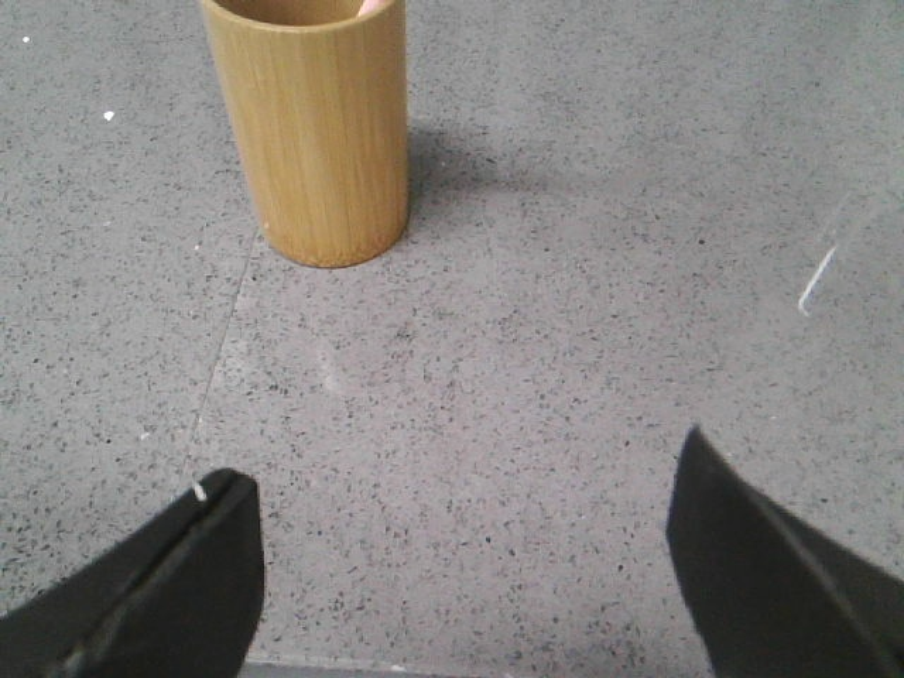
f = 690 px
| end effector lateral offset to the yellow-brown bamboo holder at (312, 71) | 5.5 centimeters left |
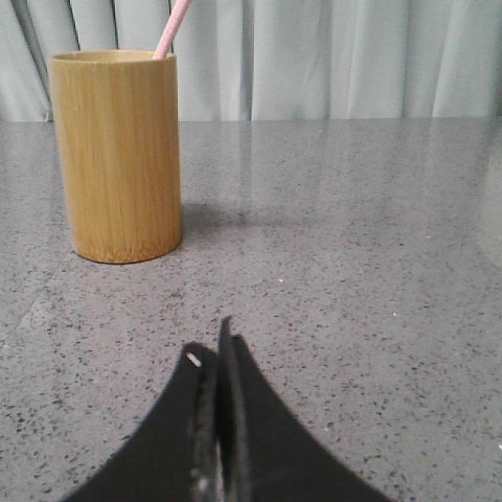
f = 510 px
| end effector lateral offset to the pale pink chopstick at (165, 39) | 2.9 centimeters left |
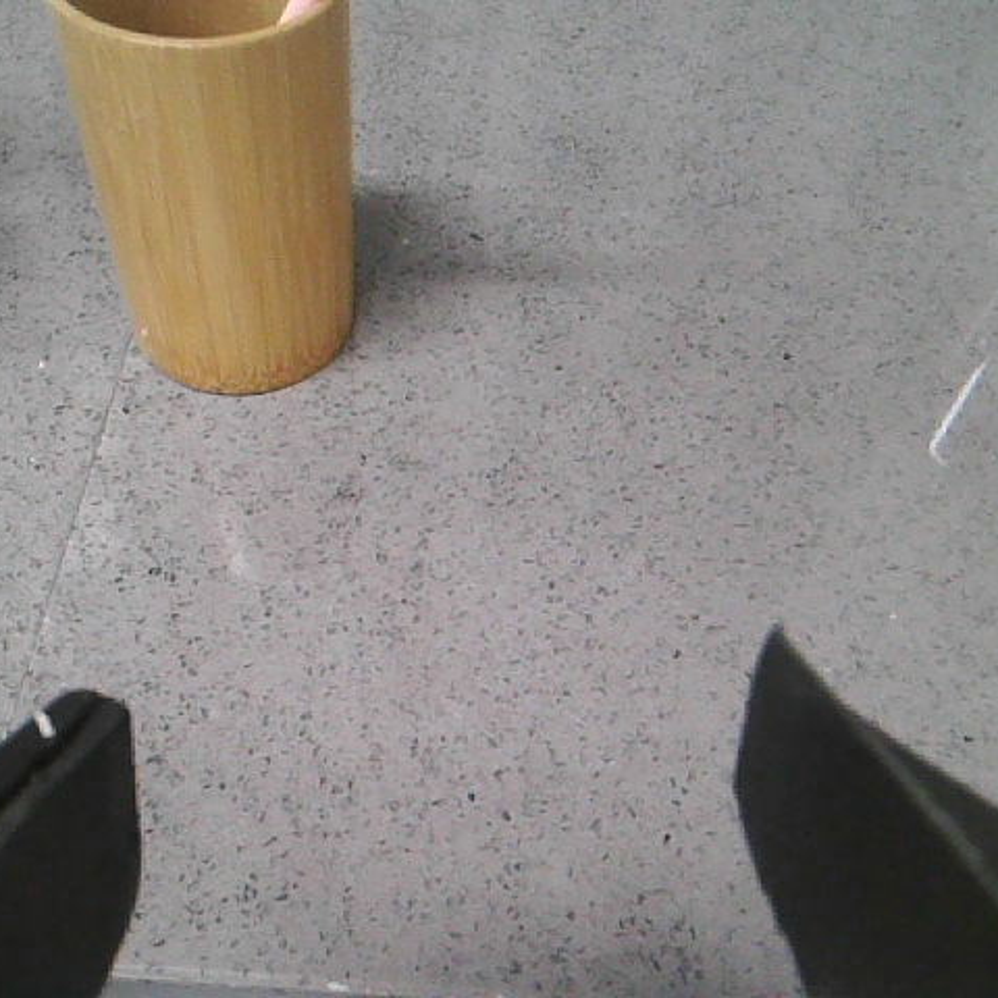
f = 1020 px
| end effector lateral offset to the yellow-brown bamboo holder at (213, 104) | 5.5 centimeters left |
